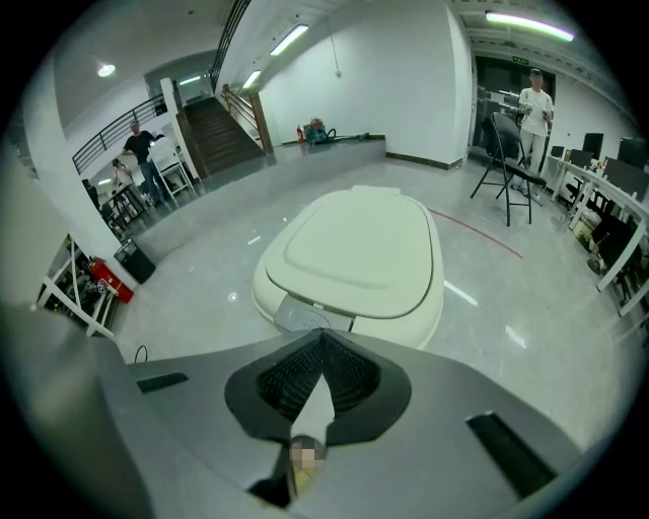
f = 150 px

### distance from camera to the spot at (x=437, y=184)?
approximately 1.21 m

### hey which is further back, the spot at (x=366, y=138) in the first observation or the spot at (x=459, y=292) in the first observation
the spot at (x=366, y=138) in the first observation

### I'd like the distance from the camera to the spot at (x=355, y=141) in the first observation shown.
approximately 2.08 m

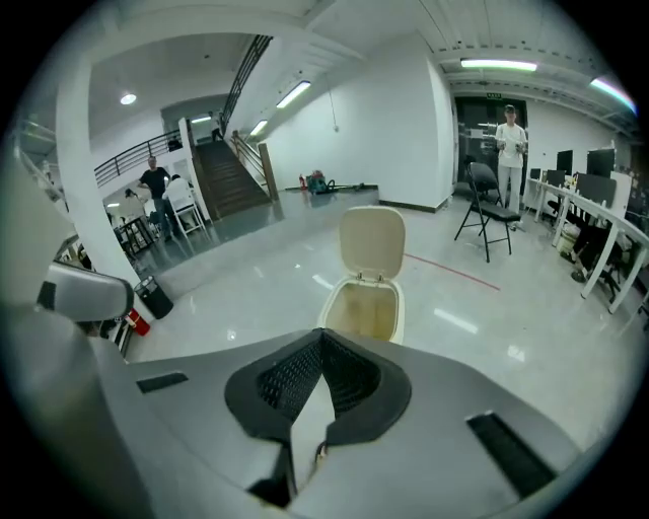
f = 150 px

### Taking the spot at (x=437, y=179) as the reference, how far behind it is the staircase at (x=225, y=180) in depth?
approximately 1.36 m

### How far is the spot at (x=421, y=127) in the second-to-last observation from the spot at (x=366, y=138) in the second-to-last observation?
approximately 0.92 m

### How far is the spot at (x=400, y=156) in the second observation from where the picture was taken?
approximately 1.98 m

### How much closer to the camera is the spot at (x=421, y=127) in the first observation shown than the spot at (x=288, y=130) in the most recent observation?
2.06 m

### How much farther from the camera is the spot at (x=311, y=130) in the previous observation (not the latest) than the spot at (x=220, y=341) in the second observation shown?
1.53 m

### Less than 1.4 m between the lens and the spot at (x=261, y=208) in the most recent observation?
no

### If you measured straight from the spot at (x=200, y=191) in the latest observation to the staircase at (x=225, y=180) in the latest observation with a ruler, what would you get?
approximately 1.12 m

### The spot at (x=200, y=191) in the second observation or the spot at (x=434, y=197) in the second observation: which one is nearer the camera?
the spot at (x=434, y=197) in the second observation

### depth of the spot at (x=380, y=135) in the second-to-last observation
approximately 1.97 m

